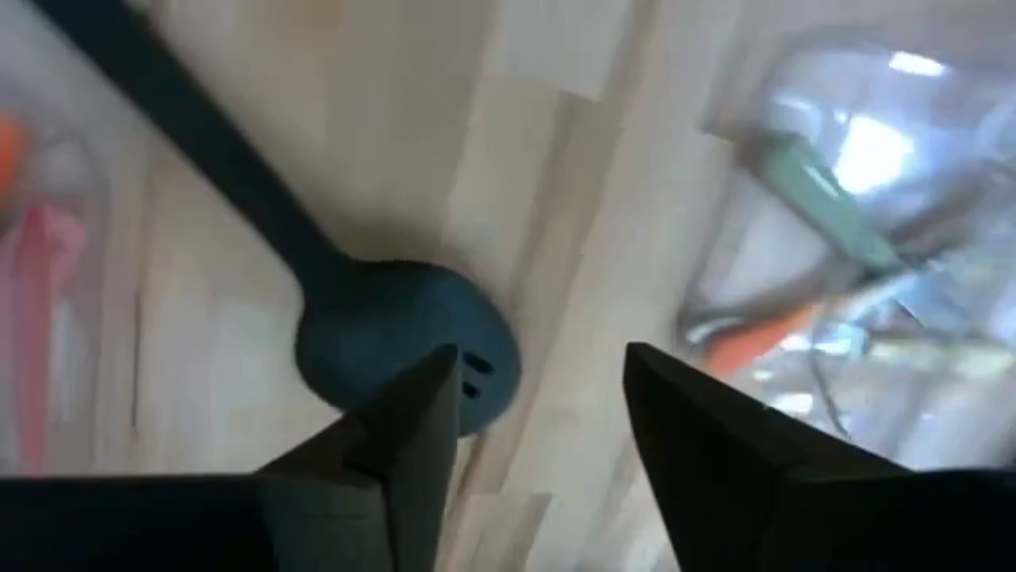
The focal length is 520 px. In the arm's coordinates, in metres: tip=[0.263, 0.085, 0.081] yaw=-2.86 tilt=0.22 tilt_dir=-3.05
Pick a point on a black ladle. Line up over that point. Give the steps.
Black ladle: pixel (386, 309)
Going straight down, the gripper lands at: (479, 236)
Gap right in the picture ≈ -0.035 m
Gap up in the picture ≈ -0.015 m
Picture right, in the arm's axes = (cos(yaw), sin(yaw)) = (cos(-2.86), sin(-2.86)) = (-0.961, -0.278)
Picture up, in the arm's axes = (-sin(yaw), cos(yaw)) = (0.278, -0.961)
Move = gap right * picture right + gap up * picture up = -0.035 * (-0.961, -0.278) + (-0.015) * (0.278, -0.961) = (0.029, 0.024) m
Goal = tip + move = (0.263, 0.085) + (0.029, 0.024) = (0.292, 0.109) m
Length of the move = sqrt(0.029^2 + 0.024^2) = 0.038 m
Lined up before moving (within 0.02 m)? 0.038 >= 0.02, so no
